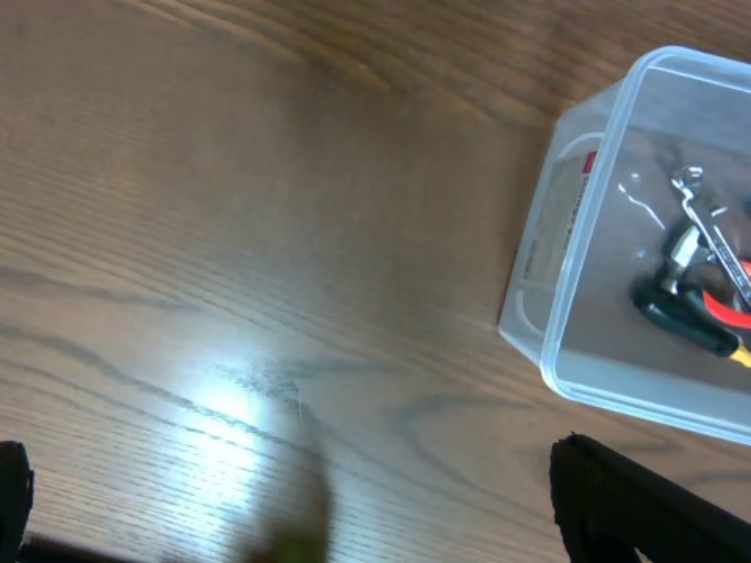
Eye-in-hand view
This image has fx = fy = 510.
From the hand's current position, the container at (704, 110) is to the right.
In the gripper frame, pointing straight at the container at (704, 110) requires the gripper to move up.
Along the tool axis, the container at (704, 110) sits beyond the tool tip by 24 cm.
